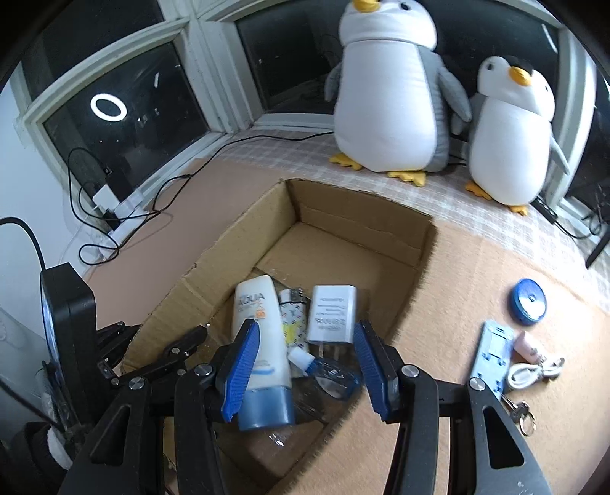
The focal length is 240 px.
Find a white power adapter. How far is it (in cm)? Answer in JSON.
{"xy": [331, 322], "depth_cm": 17.4}
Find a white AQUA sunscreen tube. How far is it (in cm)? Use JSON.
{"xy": [267, 406], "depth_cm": 13.7}
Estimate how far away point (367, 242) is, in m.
0.23
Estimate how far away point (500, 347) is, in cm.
14.6
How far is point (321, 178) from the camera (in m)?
0.33
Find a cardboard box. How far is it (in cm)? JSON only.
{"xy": [308, 234], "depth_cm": 26.2}
